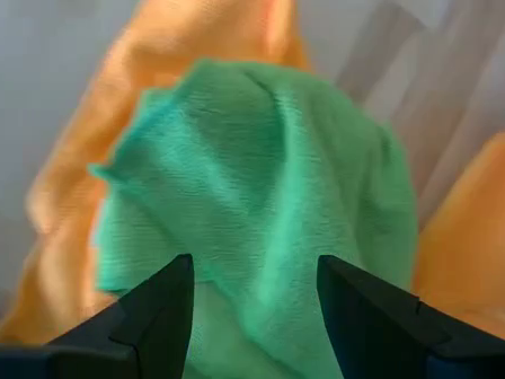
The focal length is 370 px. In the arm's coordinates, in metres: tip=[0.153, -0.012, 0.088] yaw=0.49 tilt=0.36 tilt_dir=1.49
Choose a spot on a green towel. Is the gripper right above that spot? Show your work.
Green towel: at (257, 174)
Spot straight below the gripper: (224, 244)
Offset right in the picture ≈ 0.013 m
Offset up in the picture ≈ 0.031 m
Picture right, in the arm's axes = (cos(yaw), sin(yaw)) = (cos(0.49), sin(0.49)) = (0.882, 0.471)
Picture up, in the arm's axes = (-sin(yaw), cos(yaw)) = (-0.471, 0.882)
Move = offset right × picture right + offset up × picture up = 0.013 × (0.882, 0.471) + 0.031 × (-0.471, 0.882) = (-0.003, 0.033) m
Target = tip + move = (0.153, -0.012) + (-0.003, 0.033) = (0.150, 0.021) m
Distance to move = √((-0.003)² + 0.033²) = 0.033 m
Lined up (within 0.02 m)? 0.033 ≥ 0.02, so no
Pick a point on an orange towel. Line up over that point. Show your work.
Orange towel: at (499, 243)
Spot straight below the gripper: (224, 244)
Offset right in the picture ≈ 0.168 m
Offset up in the picture ≈ -0.008 m
Picture right, in the arm's axes = (cos(yaw), sin(yaw)) = (cos(0.49), sin(0.49)) = (0.882, 0.471)
Picture up, in the arm's axes = (-sin(yaw), cos(yaw)) = (-0.471, 0.882)
Move = offset right × picture right + offset up × picture up = 0.168 × (0.882, 0.471) + (-0.008) × (-0.471, 0.882) = (0.152, 0.072) m
Target = tip + move = (0.153, -0.012) + (0.152, 0.072) = (0.305, 0.060) m
Distance to move = √(0.152² + 0.072²) = 0.168 m
Lined up before the move (within 0.02 m)? 0.168 ≥ 0.02, so no
